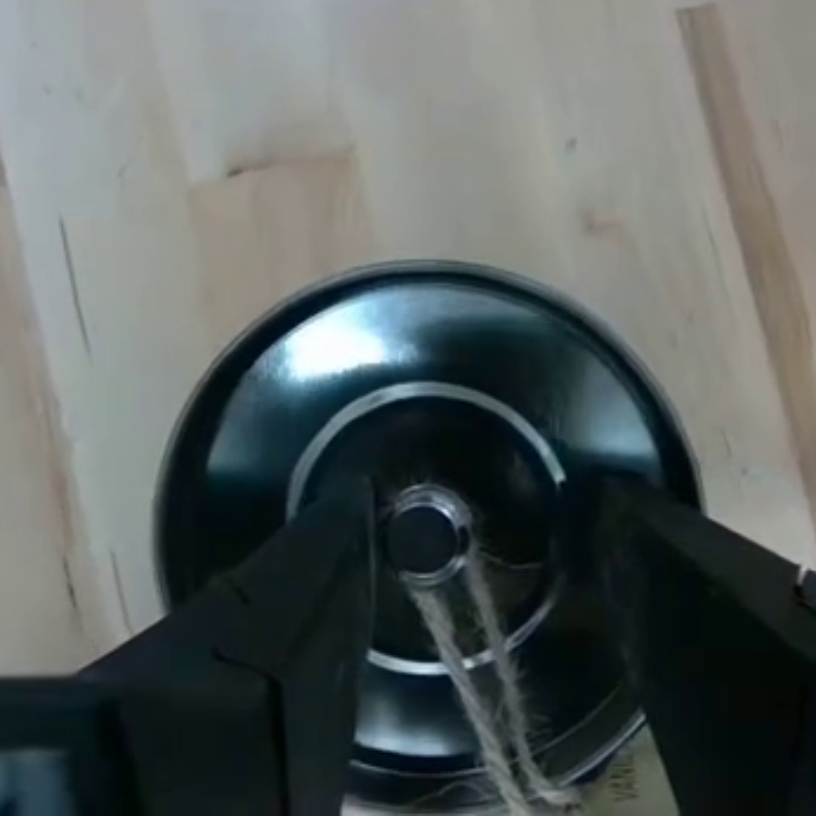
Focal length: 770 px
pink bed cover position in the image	Pink bed cover not visible
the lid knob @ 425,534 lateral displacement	Left by 11 mm
